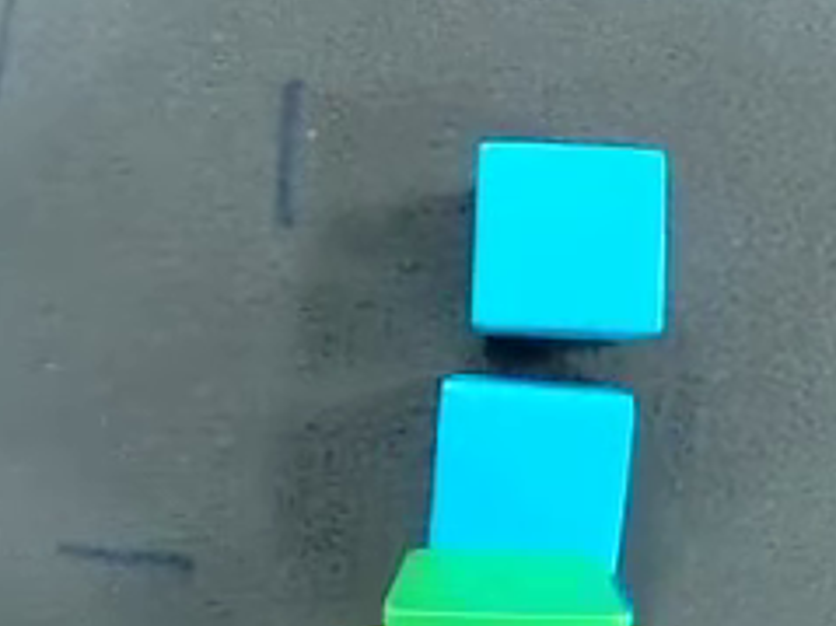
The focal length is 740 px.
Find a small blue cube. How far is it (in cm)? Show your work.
Location: (571, 215)
Edges: (567, 338), (575, 146)
Span in the image = sqrt((575 - 567)**2 + (338 - 146)**2) = 192 px
Actual span ~ 3.1 cm
Depth = focal length * actual span / span in the image = 740 * 3.1 / 192 = 11.9 cm
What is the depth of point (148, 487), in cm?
14.3
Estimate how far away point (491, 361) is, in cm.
14.2
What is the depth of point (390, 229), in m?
0.14
